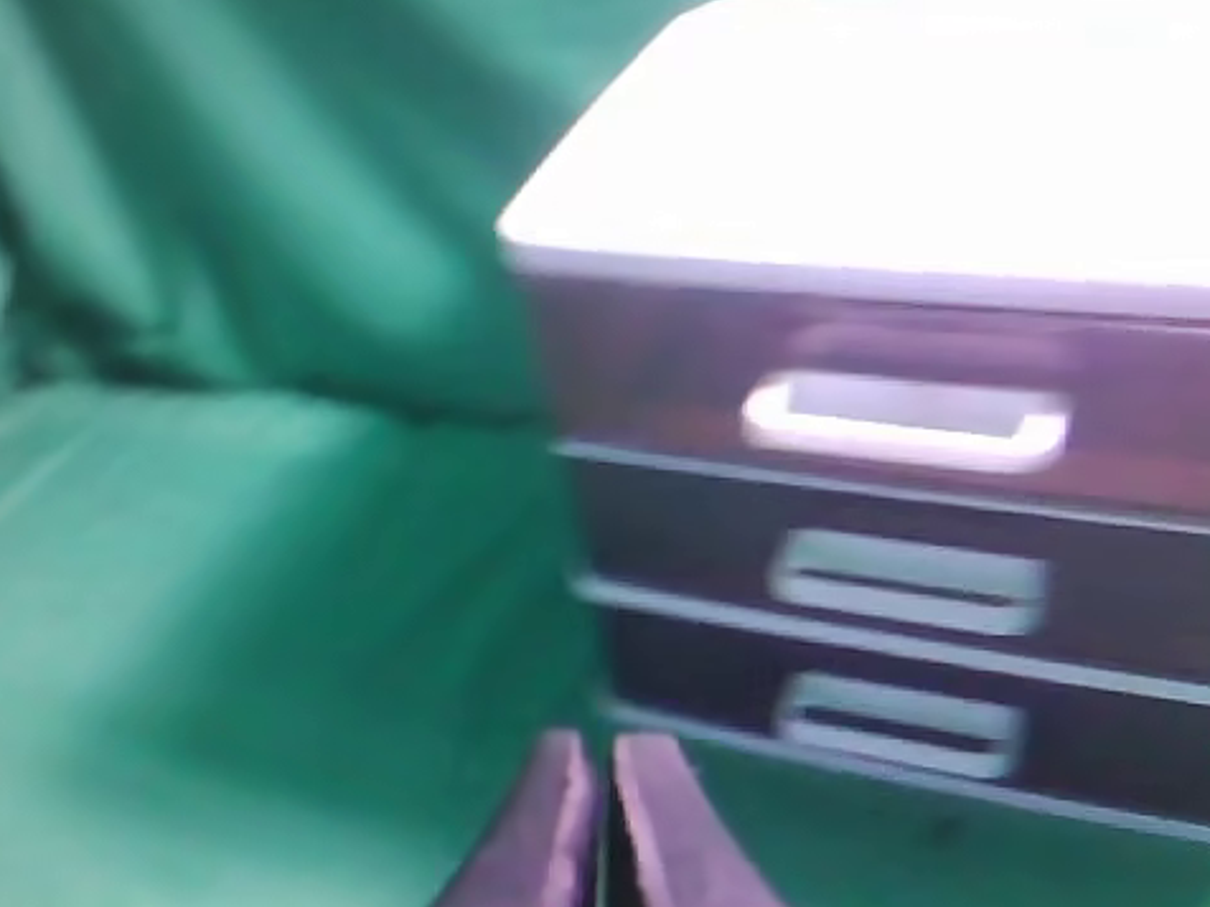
Q: What's the physical length of the white bar handle?
A: roughly 114 mm
